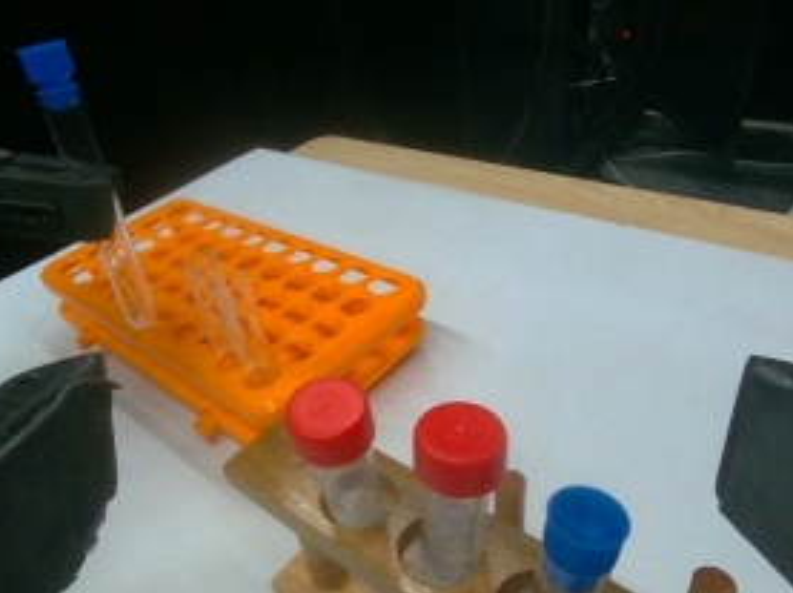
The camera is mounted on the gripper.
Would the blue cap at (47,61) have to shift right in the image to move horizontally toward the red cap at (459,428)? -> yes
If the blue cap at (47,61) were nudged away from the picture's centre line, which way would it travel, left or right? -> left
